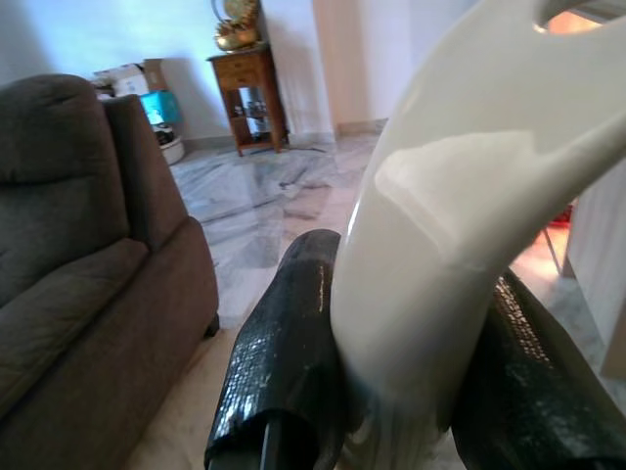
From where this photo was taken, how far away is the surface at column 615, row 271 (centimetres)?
89.2 cm
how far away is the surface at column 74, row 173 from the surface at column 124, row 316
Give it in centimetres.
34.7 cm
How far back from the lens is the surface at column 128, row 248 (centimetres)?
97.0 cm
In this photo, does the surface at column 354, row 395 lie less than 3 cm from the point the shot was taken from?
nope
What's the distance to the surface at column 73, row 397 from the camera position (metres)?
0.847 m
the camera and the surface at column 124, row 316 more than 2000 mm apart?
nope
